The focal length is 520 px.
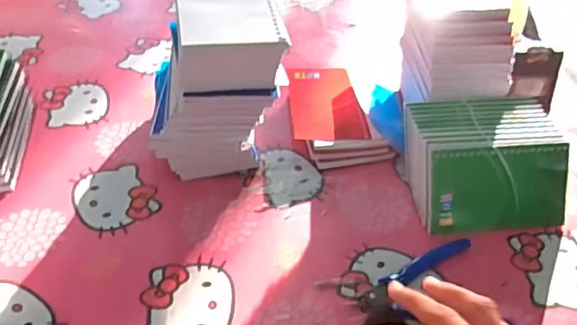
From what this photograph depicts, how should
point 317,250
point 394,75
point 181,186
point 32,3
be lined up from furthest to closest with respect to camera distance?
1. point 32,3
2. point 394,75
3. point 181,186
4. point 317,250

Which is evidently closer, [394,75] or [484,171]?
[484,171]

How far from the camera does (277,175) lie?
52.9 centimetres

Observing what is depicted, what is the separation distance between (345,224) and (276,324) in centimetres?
12.0

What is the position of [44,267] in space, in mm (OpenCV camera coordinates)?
(-207, 89, 445)

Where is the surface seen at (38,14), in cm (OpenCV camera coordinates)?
(-35.4, -20.9, 73.9)

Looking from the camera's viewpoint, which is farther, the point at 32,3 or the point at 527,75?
the point at 32,3

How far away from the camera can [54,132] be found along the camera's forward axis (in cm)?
56.4

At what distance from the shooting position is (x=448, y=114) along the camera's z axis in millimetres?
508

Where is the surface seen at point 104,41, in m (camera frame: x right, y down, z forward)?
(-0.246, -0.162, 0.699)

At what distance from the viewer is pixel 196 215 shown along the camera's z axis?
19.26 inches

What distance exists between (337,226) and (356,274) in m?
0.055

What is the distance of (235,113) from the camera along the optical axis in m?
0.461

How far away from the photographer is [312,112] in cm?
56.2

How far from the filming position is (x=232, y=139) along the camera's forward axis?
480 mm

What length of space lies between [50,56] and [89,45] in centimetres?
5.0

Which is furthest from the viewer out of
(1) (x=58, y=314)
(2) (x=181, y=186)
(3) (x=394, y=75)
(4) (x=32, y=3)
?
(4) (x=32, y=3)

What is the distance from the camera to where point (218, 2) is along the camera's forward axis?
42.4cm

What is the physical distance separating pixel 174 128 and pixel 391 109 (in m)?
0.248

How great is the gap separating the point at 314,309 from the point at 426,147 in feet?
0.574

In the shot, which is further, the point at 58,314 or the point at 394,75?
the point at 394,75

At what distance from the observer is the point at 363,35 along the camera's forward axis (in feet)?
2.393

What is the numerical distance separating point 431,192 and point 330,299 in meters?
0.134
